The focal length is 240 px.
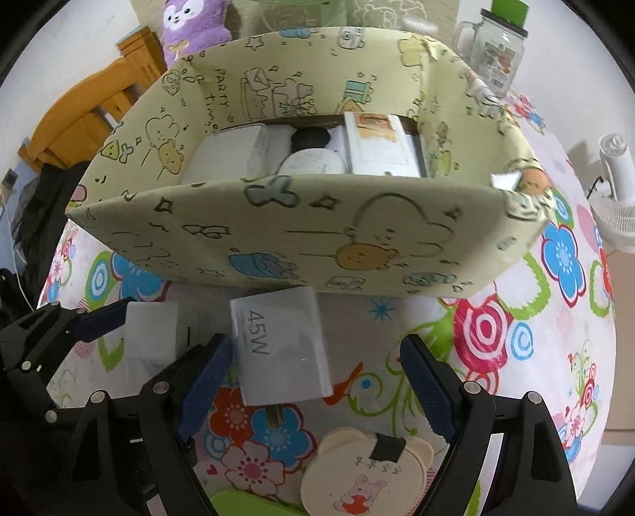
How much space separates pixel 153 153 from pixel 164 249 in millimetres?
77

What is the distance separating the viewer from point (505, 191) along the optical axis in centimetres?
4.6

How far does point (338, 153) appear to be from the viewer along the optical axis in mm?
170

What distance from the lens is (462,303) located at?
135 millimetres

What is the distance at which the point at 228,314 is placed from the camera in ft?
0.47

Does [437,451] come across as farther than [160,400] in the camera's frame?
Yes

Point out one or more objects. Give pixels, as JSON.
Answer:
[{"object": "floral tablecloth", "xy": [556, 318]}]

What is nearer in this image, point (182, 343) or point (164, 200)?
point (164, 200)

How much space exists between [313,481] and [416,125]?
25.7cm

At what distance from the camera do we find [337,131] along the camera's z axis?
17.9 cm

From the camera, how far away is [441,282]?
0.10 metres

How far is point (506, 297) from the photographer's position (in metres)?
0.13

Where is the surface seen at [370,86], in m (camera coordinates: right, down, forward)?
(0.040, -0.136, 0.138)

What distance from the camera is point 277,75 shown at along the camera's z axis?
0.13 meters

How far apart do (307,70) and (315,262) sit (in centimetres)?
14.7

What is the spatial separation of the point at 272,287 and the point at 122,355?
142mm

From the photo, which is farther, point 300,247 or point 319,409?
point 319,409

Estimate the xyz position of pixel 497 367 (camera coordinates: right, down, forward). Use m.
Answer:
(0.119, 0.063, 0.118)
